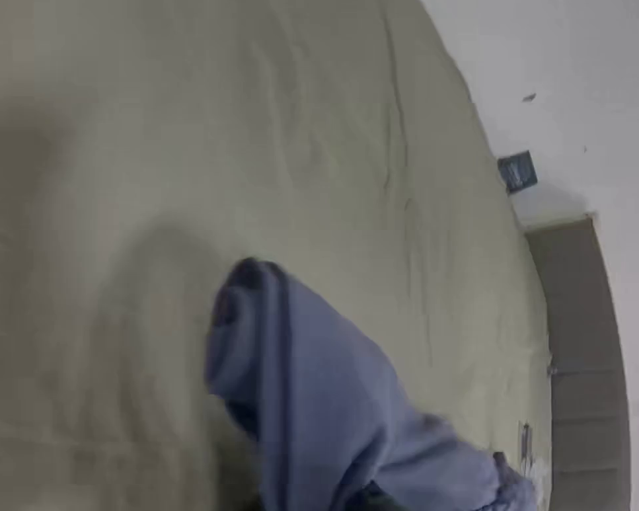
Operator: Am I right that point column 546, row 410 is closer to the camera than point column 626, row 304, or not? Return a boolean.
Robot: True
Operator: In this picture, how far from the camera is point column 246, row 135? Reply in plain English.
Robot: Roughly 18.0 centimeters.
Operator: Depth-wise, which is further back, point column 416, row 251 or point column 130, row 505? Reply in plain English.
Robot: It's point column 416, row 251.
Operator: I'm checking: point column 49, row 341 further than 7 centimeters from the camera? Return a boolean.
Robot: True
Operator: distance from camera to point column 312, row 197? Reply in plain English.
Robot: Maybe 21.4 centimeters.
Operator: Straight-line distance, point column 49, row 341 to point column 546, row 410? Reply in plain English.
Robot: Close to 121.5 centimeters.
